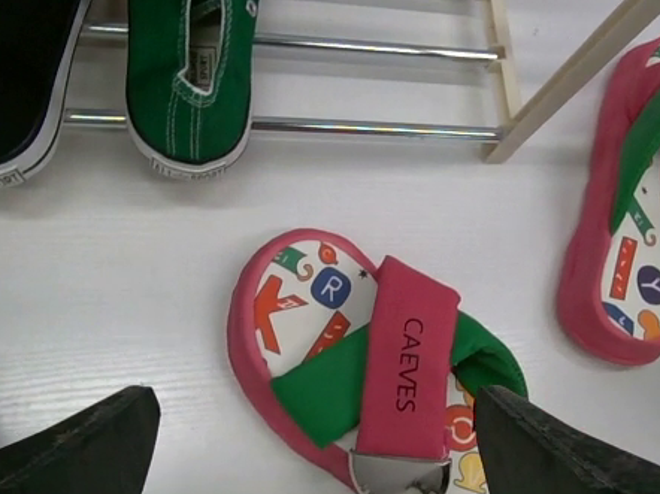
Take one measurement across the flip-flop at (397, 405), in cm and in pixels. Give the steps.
Physical span ~ 11.5 cm
Opposite edges: (340, 481), (465, 315)
Apparent span = sqrt((465 - 340)**2 + (481 - 315)**2) = 208 px
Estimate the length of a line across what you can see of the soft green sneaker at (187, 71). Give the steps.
Physical span ~ 6.3 cm
Opposite edges: (127, 71), (251, 73)
Apparent span = sqrt((251 - 127)**2 + (73 - 71)**2) = 124 px
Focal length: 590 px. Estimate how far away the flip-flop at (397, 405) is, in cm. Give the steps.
Depth = focal length * physical span / apparent span = 590 * 11.5 / 208 = 32.6 cm
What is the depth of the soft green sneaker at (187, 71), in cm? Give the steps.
Depth = focal length * physical span / apparent span = 590 * 6.3 / 124 = 30.0 cm
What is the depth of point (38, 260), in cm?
33.0
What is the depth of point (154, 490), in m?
0.321
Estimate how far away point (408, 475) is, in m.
0.290
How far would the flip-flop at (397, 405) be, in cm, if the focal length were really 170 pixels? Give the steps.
Depth = focal length * physical span / apparent span = 170 * 11.5 / 208 = 9.4 cm
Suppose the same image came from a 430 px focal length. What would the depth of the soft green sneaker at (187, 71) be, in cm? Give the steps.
Depth = focal length * physical span / apparent span = 430 * 6.3 / 124 = 21.8 cm
